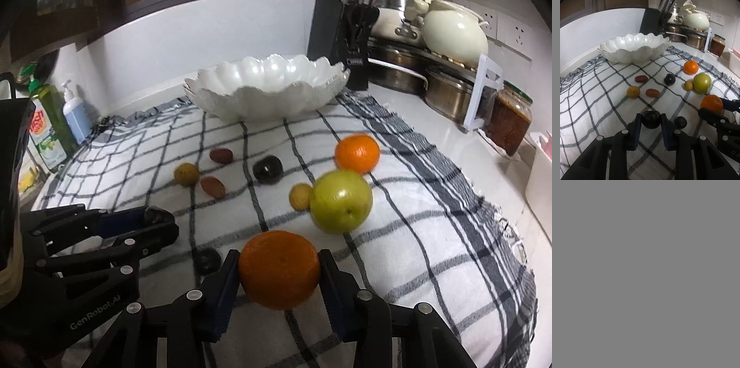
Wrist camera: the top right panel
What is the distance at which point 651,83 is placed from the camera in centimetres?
20.5

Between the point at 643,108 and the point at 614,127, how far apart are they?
6.5cm

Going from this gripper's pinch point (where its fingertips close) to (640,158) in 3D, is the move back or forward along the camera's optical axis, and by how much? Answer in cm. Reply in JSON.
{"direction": "back", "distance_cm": 3.3}

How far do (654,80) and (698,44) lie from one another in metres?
0.439

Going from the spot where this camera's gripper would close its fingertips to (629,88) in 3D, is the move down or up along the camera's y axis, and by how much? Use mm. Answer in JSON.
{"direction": "up", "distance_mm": 44}

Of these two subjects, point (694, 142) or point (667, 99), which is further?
point (667, 99)

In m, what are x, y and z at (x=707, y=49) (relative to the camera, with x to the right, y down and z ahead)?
(0.395, -0.284, 0.437)

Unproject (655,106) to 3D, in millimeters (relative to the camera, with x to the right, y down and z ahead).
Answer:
(11, 32, 159)

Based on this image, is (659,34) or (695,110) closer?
(695,110)

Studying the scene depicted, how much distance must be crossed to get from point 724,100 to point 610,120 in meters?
0.215

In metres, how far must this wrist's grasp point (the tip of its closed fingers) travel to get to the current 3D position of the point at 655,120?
0.021

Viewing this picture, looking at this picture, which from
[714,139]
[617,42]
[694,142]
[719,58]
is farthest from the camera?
[719,58]

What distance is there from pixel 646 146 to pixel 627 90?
0.362 ft

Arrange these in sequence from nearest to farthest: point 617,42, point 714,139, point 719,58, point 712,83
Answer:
point 714,139
point 712,83
point 617,42
point 719,58

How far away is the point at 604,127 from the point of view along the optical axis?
0.422ft

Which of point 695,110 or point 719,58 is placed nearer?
point 695,110

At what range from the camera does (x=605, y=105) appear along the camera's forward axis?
16.2 centimetres

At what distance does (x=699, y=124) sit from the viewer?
12.9cm

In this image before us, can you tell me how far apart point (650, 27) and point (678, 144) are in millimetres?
481

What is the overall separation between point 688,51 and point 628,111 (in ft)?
1.371

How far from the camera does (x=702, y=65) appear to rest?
0.280 m

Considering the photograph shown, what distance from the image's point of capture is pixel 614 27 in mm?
341

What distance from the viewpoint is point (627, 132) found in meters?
0.074

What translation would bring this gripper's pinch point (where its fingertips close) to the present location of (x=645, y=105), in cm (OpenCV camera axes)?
(-1.1, -1.2, 3.5)

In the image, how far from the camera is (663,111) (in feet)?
0.497

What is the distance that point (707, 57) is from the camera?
0.361 metres

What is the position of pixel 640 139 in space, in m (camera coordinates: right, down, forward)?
(-0.015, 0.077, 0.117)
